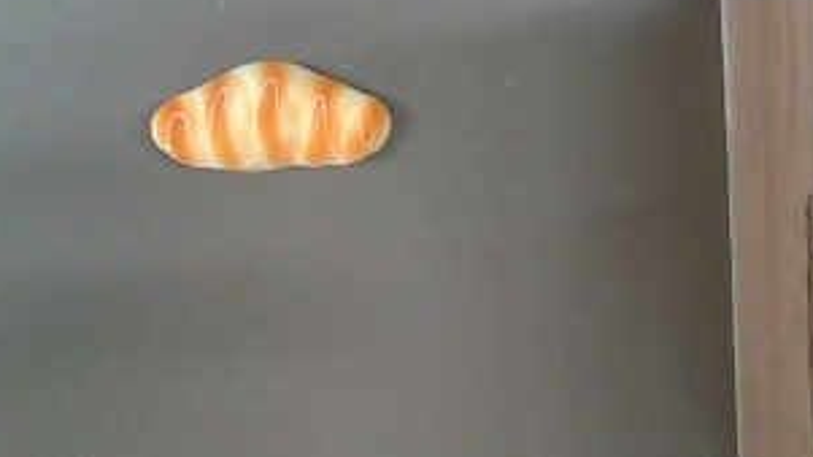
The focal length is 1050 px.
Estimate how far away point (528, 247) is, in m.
0.64
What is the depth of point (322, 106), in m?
0.60
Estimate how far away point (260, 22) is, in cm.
62.2
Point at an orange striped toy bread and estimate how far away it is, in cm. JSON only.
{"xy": [260, 114], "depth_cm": 58.9}
